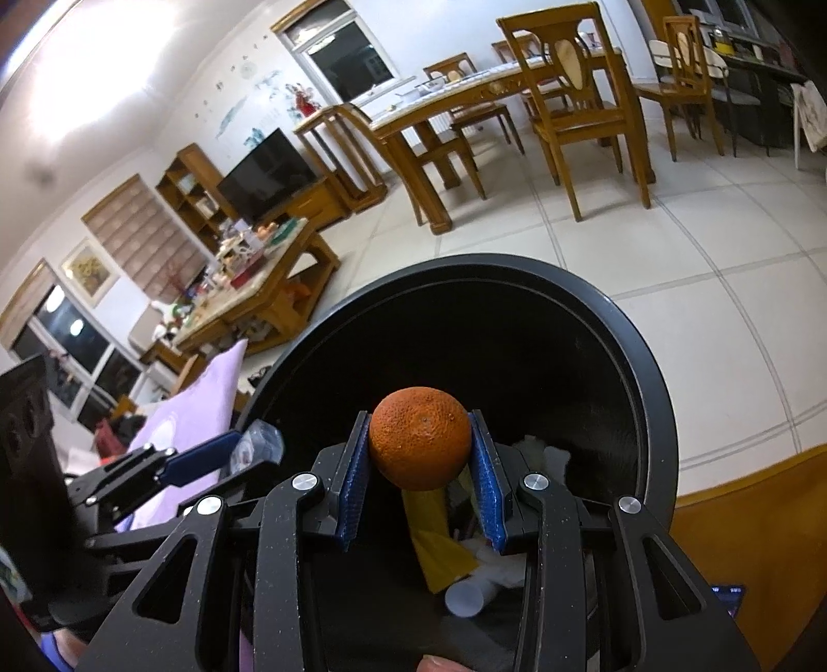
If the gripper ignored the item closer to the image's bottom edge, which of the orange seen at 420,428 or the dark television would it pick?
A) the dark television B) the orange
A
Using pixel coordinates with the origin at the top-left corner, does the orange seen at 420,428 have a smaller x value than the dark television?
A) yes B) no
B
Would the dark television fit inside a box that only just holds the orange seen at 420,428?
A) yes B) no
B
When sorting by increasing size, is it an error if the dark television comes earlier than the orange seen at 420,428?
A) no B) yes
B
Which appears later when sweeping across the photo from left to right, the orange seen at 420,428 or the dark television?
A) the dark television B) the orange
B
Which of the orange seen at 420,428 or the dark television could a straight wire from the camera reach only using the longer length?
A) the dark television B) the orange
A
